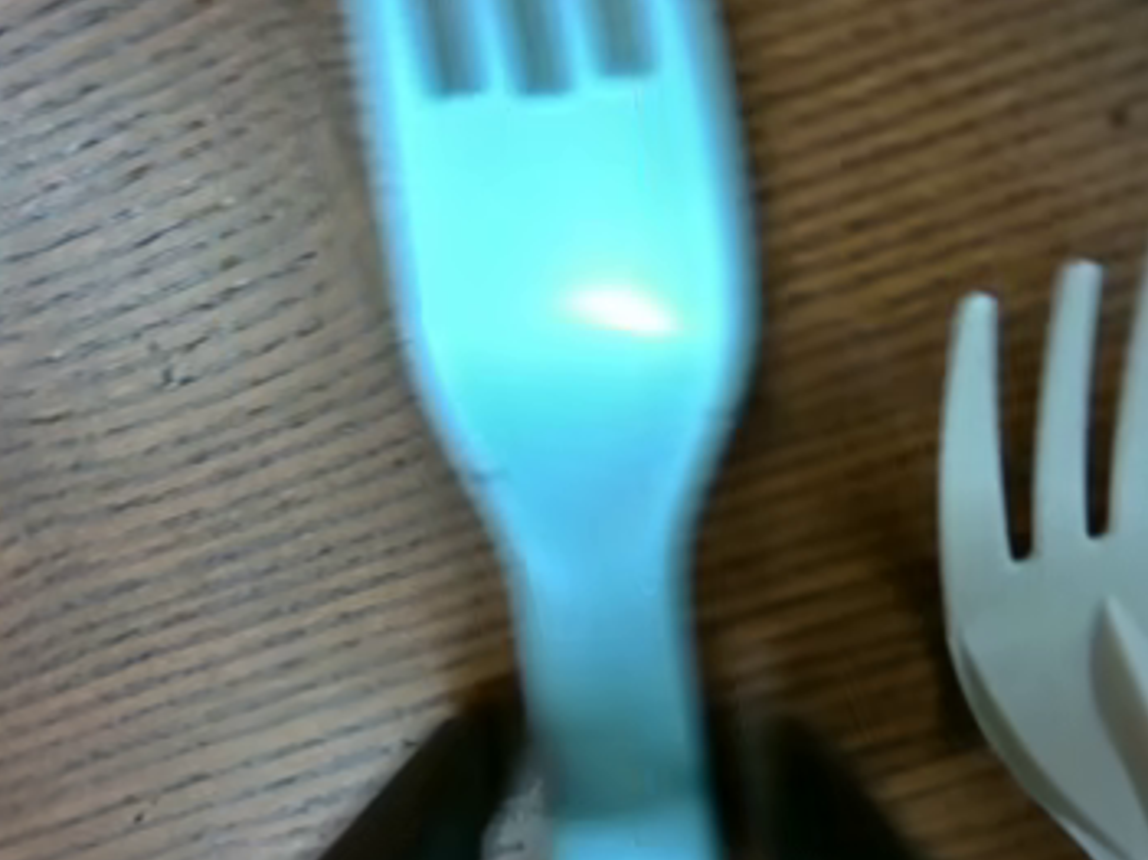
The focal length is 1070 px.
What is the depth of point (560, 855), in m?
0.094
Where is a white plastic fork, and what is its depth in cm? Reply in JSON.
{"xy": [534, 14], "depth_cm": 7.5}
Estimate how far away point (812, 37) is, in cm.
7.9
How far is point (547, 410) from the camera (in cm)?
8.1
